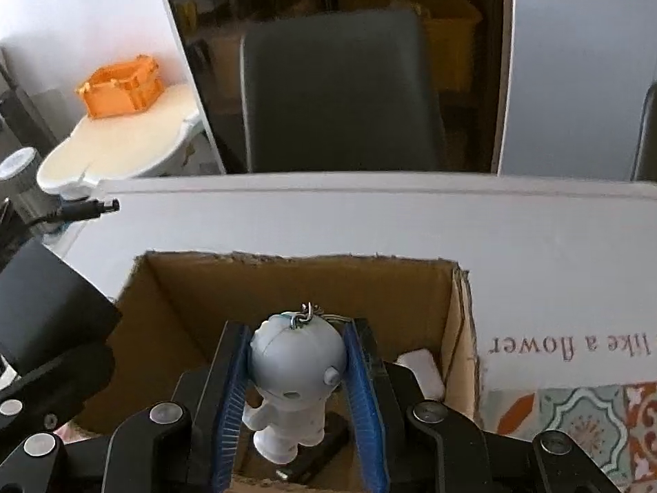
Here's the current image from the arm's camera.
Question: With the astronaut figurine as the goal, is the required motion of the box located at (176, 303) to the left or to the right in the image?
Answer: Right.

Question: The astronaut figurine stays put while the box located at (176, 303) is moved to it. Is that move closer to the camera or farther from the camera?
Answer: Closer.

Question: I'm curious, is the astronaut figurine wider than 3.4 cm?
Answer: Nope.

